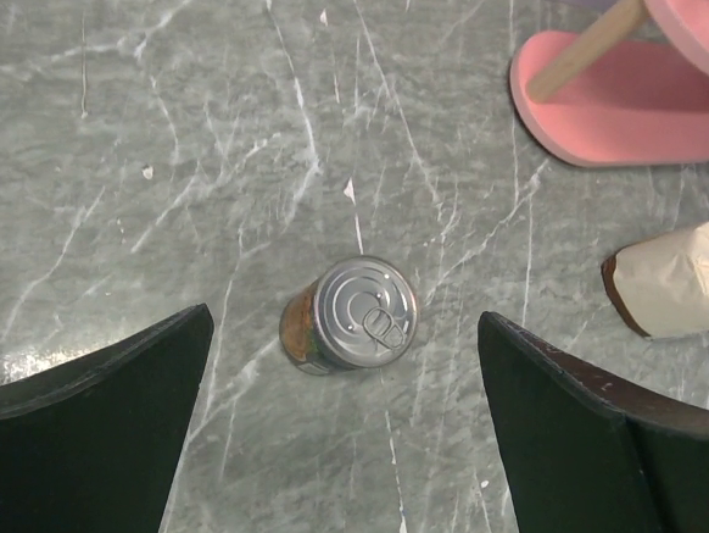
Need to know how much deeper the surface at [476, 368] is than the surface at [85, 501].
a) 0.37 m b) 0.61 m
Answer: a
In this image, which is closer: the surface at [647, 93] or the can at pixel [353, 314]?
a) the surface at [647, 93] b) the can at pixel [353, 314]
Answer: b
Out of the surface at [402, 272] and the surface at [67, 457], which one is the farther away?
a) the surface at [402, 272] b) the surface at [67, 457]
Answer: a
Now find how far the can at pixel [353, 314] is from the surface at [85, 501].
a) 0.12 m b) 0.43 m c) 0.23 m
Answer: c
Camera distance of the surface at [261, 322]?
a) 0.10 m b) 0.78 m c) 0.39 m d) 0.20 m
Answer: c
Tell me the distance from the viewpoint to the surface at [141, 218].
a) 0.38 m b) 0.20 m
Answer: a
Straight-line distance, the surface at [67, 457] to the surface at [476, 368]?
a) 0.20 m b) 0.41 m
Answer: b
